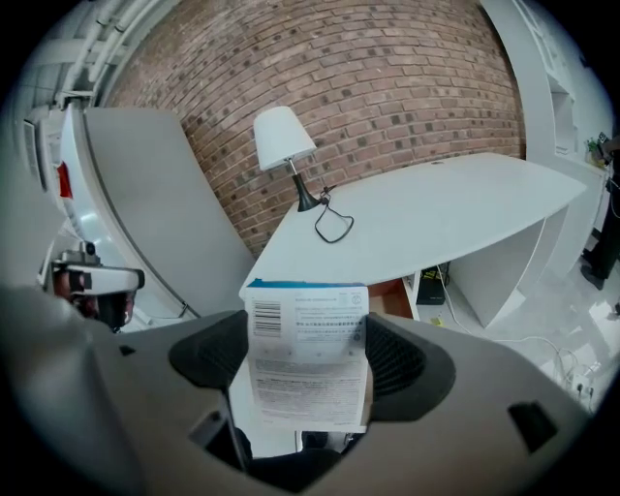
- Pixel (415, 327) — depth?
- 5.2 centimetres
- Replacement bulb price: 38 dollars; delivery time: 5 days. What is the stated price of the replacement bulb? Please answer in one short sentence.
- The stated price of the replacement bulb is 38 dollars.
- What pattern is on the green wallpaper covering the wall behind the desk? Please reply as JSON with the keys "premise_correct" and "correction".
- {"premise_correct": false, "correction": "The wall behind the desk is brick in reddish-brown tones, not covered in green wallpaper."}
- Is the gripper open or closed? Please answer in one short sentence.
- The gripper is partly open, with its fingers on either side of a printed white item.
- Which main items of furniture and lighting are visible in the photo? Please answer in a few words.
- A table lamp and a white desk.
